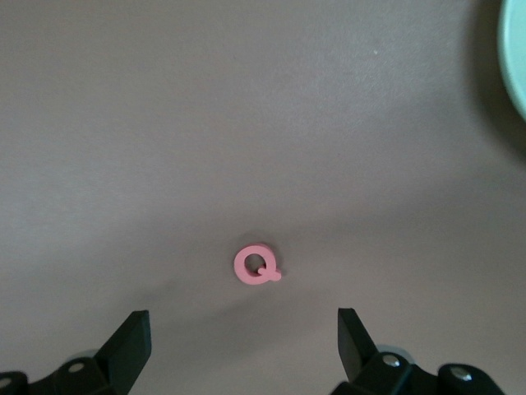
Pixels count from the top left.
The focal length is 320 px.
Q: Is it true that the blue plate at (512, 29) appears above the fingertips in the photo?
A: Yes.
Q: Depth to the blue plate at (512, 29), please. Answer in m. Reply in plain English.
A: Around 0.219 m.
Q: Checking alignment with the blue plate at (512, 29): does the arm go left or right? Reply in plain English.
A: Right, judging by the image.
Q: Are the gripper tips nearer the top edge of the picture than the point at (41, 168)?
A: No.
